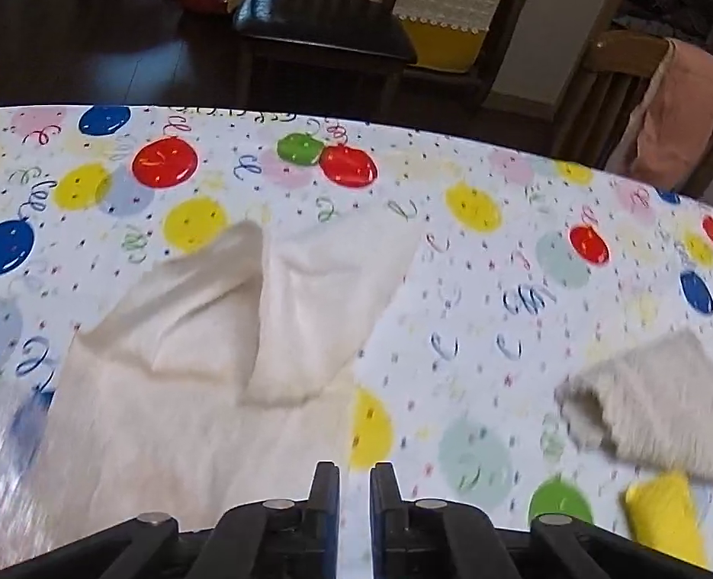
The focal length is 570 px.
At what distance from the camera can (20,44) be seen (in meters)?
1.772

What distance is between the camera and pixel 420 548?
0.091 metres

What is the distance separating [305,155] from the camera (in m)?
0.393

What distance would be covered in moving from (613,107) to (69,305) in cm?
91.4

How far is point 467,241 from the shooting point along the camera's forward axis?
0.373 meters

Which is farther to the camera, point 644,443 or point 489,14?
point 489,14

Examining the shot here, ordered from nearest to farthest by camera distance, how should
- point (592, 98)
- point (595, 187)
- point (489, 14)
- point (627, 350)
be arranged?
point (627, 350), point (595, 187), point (592, 98), point (489, 14)

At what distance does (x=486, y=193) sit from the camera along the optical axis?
41.3 centimetres

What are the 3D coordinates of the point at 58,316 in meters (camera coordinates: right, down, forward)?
(-0.154, 0.011, 0.267)

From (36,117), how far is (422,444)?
1.160 feet

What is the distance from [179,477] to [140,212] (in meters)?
0.169

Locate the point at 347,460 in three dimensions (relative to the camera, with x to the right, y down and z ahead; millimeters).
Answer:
(-4, 78, 254)

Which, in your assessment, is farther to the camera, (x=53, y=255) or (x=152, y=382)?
(x=53, y=255)

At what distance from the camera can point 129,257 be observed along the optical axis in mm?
303

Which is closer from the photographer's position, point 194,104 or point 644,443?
point 644,443

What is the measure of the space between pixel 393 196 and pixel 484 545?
12.68 inches

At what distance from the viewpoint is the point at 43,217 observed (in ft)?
1.009

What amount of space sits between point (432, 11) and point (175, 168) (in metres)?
1.476

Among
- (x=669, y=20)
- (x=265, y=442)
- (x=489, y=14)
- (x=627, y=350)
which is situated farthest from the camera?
(x=669, y=20)

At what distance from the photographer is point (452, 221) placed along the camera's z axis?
0.384 m

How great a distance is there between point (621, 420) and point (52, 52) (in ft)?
7.102

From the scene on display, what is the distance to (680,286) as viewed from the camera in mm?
406

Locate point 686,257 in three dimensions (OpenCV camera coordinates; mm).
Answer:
(285, -33, 438)
